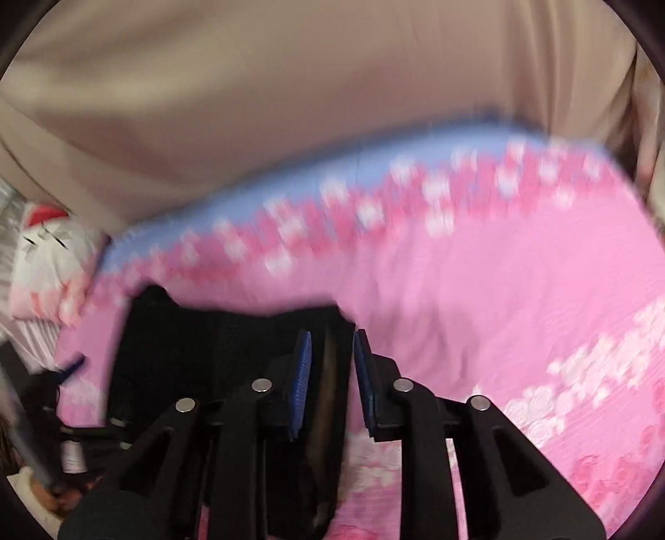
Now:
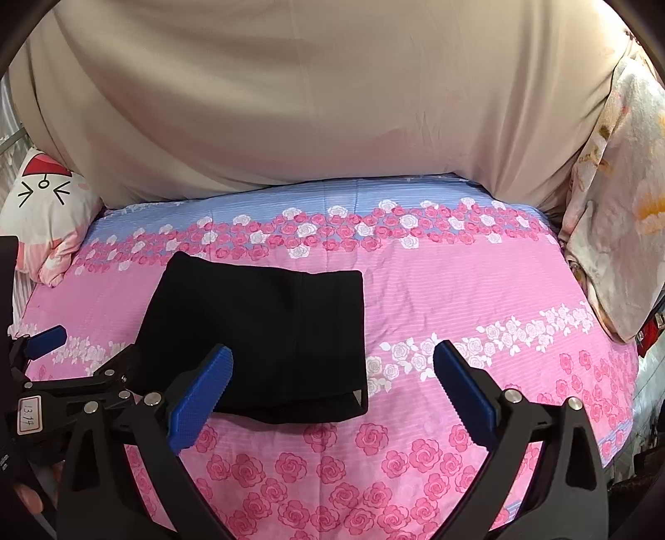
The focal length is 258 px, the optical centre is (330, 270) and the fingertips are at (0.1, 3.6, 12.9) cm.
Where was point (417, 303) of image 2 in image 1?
[452, 331]
